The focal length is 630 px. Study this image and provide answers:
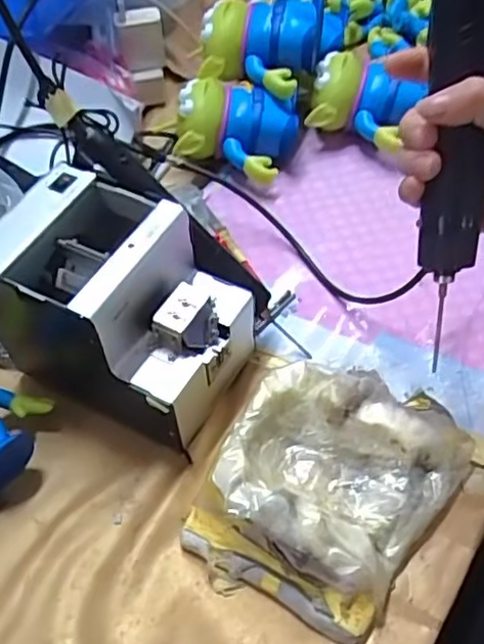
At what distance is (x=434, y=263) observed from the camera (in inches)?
15.55

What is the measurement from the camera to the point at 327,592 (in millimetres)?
422

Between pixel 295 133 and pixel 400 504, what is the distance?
433 millimetres

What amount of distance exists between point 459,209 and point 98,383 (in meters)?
0.32

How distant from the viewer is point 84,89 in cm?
72.4

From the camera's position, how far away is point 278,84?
74.4cm

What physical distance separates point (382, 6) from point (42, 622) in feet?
2.93

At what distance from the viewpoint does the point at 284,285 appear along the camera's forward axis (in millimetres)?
811

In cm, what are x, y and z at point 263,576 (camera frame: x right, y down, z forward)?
(1.6, 18.4, 43.8)

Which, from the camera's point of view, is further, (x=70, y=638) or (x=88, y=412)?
(x=88, y=412)

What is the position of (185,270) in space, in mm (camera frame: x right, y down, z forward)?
(-46, -40, 530)

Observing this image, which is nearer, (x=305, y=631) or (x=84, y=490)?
(x=305, y=631)

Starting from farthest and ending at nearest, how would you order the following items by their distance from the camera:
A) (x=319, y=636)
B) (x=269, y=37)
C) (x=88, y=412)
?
(x=269, y=37), (x=88, y=412), (x=319, y=636)

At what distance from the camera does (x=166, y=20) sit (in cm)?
84.7

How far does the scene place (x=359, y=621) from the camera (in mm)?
416

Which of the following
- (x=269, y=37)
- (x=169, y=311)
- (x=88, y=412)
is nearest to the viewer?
(x=169, y=311)

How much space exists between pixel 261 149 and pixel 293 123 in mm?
42

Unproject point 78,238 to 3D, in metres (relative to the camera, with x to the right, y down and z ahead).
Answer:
(-0.129, -0.063, 0.515)

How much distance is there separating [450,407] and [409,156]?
0.811 ft

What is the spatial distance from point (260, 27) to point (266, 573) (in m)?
0.57

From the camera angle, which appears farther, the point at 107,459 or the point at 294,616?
the point at 107,459

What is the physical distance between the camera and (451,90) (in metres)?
0.37

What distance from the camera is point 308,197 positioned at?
736mm
